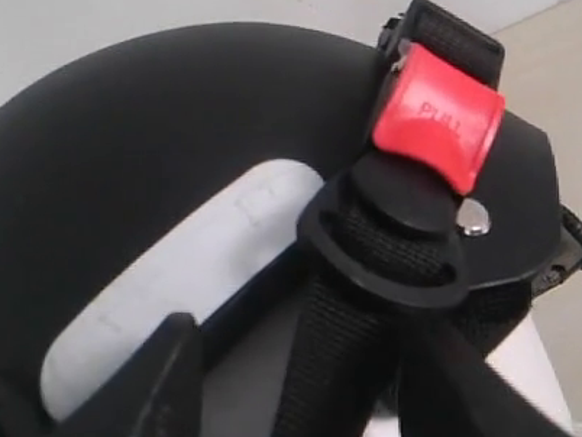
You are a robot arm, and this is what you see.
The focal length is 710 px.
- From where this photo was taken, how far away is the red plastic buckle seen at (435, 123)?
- I'd estimate 13.8 centimeters.
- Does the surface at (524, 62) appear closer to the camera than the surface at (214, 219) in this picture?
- nope
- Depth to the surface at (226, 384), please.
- The camera is 12.9 centimeters from the surface at (226, 384).
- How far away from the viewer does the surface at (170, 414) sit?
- I'd estimate 9.6 centimeters.
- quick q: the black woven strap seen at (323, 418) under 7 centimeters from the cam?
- nope
